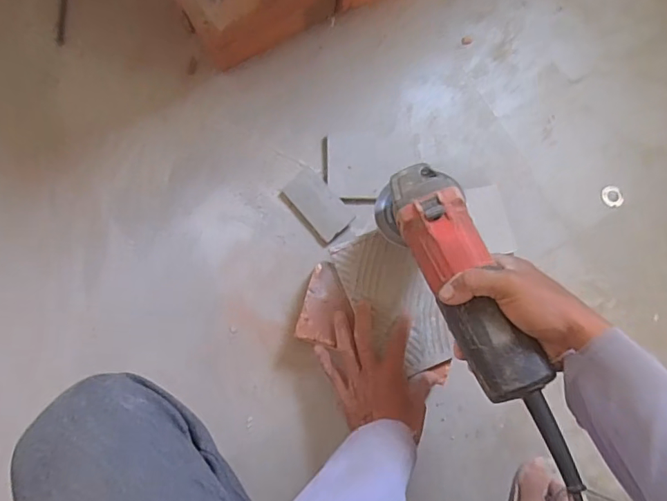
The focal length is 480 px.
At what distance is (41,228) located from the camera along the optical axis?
2.010ft

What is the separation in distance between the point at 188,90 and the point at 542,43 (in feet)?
1.652

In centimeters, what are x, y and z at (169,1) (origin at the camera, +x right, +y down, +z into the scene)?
(-22.8, -34.7, 66.2)

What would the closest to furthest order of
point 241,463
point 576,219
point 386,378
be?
point 386,378 → point 241,463 → point 576,219

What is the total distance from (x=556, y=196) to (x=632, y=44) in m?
0.253

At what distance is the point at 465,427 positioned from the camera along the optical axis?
0.597 m

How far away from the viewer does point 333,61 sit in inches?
26.08

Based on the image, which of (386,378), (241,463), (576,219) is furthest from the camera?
(576,219)

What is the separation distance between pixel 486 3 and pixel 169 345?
64.5 cm

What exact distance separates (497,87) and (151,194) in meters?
0.498

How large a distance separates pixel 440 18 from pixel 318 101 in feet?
0.725

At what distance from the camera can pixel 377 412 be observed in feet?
1.608

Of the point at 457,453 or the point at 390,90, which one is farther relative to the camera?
the point at 390,90

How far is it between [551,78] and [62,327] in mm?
728

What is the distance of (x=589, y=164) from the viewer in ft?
2.178

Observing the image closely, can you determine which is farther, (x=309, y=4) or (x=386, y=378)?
(x=309, y=4)

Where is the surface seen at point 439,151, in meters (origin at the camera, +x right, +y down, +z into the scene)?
(0.143, -0.134, 0.648)

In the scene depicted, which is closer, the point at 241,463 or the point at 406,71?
the point at 241,463

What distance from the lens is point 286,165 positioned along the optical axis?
0.635m

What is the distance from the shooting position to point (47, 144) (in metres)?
0.626

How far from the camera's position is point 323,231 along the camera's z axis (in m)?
0.617

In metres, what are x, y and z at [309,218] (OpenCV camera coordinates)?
(-0.031, -0.042, 0.617)

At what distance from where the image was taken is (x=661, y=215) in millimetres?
653
